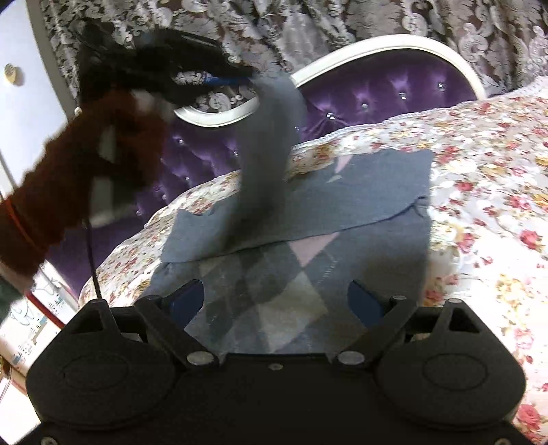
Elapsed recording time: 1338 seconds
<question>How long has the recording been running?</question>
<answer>The recording has been running for 1338 seconds.</answer>
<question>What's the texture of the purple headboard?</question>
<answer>Button-tufted</answer>
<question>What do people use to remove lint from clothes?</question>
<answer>A lint roller</answer>
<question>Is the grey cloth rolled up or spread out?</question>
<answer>The grey cloth is mostly spread out, with part of it lifted up.</answer>
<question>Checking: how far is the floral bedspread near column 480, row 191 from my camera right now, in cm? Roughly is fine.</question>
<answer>~21 centimeters.</answer>
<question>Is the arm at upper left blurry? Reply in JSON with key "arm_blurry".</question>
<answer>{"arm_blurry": true}</answer>
